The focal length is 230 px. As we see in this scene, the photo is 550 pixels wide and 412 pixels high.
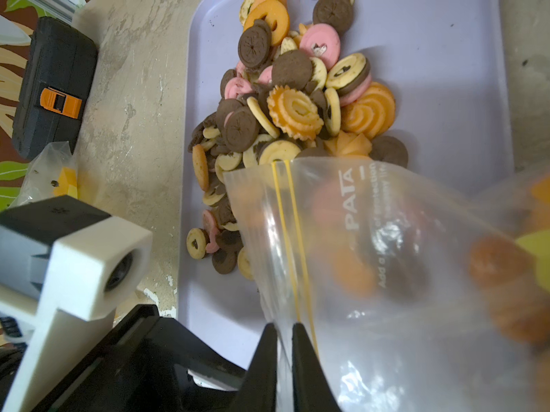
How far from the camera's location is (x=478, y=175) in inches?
5.15

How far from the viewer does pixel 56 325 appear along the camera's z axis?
0.298 ft

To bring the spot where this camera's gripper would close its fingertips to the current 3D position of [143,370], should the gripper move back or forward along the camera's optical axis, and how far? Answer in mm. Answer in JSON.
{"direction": "forward", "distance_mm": 40}

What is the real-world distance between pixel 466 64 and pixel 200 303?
0.939 feet

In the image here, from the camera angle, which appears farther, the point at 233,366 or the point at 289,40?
the point at 289,40

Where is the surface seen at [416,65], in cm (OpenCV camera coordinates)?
(9.6, -8.9, 15.3)

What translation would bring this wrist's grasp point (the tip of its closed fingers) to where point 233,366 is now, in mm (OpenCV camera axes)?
(-28, 38, 42)

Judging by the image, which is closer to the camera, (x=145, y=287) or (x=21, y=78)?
(x=145, y=287)

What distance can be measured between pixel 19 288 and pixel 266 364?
96mm

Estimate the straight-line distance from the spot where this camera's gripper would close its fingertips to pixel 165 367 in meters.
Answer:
0.090

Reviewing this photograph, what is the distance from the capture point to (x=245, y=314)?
0.215m

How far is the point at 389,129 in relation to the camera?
0.159 metres

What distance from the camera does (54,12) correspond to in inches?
22.46

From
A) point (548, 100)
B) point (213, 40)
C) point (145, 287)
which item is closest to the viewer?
point (548, 100)

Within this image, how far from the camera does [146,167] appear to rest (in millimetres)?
331

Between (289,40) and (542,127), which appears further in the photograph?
(289,40)

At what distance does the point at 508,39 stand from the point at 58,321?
259 mm

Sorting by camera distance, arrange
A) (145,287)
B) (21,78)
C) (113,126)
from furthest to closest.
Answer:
(21,78) > (113,126) > (145,287)

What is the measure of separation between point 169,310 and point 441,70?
334 mm

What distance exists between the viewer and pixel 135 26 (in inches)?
15.16

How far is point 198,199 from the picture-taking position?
0.260 metres

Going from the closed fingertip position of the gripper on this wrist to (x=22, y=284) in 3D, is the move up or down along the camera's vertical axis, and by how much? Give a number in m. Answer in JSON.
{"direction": "up", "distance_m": 0.023}

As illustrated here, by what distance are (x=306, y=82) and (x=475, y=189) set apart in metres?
0.124

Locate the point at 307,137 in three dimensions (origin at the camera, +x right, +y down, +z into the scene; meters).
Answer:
(0.022, -0.042, 0.151)

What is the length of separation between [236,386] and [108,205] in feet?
1.206

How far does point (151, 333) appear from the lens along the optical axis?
0.465 ft

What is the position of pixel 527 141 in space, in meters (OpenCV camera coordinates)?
(0.140, -0.033, 0.123)
